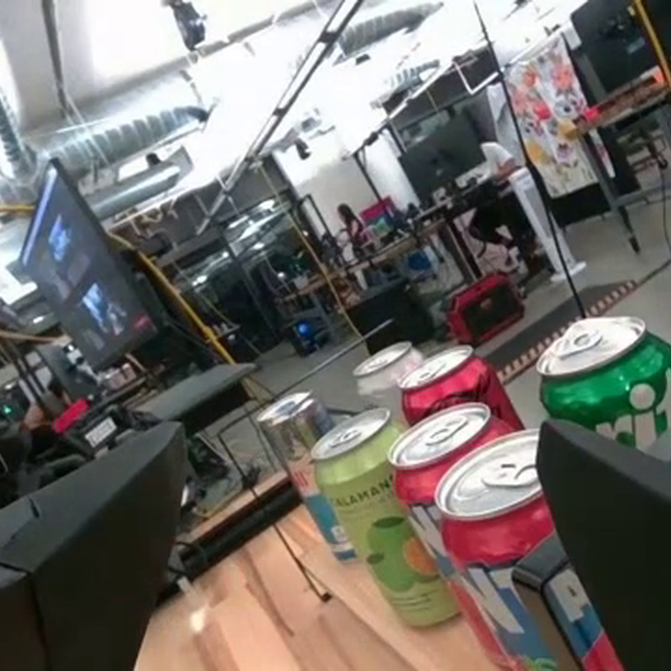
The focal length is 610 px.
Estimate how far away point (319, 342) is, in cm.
504.5
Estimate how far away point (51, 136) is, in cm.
406.9
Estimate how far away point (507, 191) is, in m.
4.25
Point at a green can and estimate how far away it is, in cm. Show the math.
Location: (356, 476)
Endpoints: (347, 419), (411, 624)
Size in pixels = sqrt((411 - 347)^2 + (624 - 419)^2) = 215 px
Physical size: about 12.8 cm
Depth = focal length * physical size / size in pixels = 610 * 12.8 / 215 = 36.3 cm
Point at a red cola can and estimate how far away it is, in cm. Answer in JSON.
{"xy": [492, 506], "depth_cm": 21.6}
